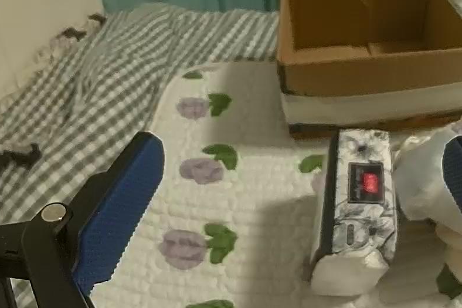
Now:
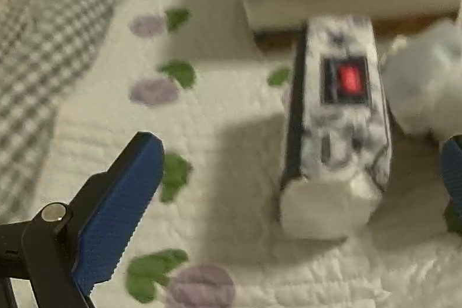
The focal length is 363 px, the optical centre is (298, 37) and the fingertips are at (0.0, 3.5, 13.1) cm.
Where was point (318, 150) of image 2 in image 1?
[345, 235]
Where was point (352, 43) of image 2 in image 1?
[373, 152]
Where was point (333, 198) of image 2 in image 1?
[353, 267]
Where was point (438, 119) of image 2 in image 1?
[435, 213]
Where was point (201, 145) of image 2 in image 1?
[244, 219]
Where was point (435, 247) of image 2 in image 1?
[428, 304]
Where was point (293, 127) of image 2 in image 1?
[326, 217]
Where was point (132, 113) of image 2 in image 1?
[183, 187]
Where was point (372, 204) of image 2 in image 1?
[380, 272]
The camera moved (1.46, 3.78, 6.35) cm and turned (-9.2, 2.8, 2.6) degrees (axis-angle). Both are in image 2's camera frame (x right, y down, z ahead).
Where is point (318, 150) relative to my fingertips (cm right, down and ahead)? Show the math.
Same point in image 1: (345, 235)
Lens distortion: too large to triangulate
Depth by eye ≈ 15.3 cm
Right of the camera = (x - centre x) · depth / focal length = (318 - 298) · 15.3 / 363 = 0.8 cm
Down from the camera = (y - centre y) · depth / focal length = (150 - 37) · 15.3 / 363 = 4.8 cm
From the fingertips = (right, down, depth) - fingertips = (0.8, 4.8, 15.3) - (0.0, 3.5, 13.1) = (0.8, 1.3, 2.2) cm
Would the fingertips close on that exact spot? no
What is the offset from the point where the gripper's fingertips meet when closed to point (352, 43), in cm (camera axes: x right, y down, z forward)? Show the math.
Same point in image 1: (373, 152)
Lens distortion: too large to triangulate
Depth by eye ≈ 20.8 cm
Right of the camera = (x - centre x) · depth / focal length = (352 - 298) · 20.8 / 363 = 3.1 cm
Down from the camera = (y - centre y) · depth / focal length = (43 - 37) · 20.8 / 363 = 0.3 cm
From the fingertips = (right, down, depth) - fingertips = (3.1, 0.3, 20.8) - (0.0, 3.5, 13.1) = (3.1, -3.2, 7.7) cm
Would the fingertips close on that exact spot? no
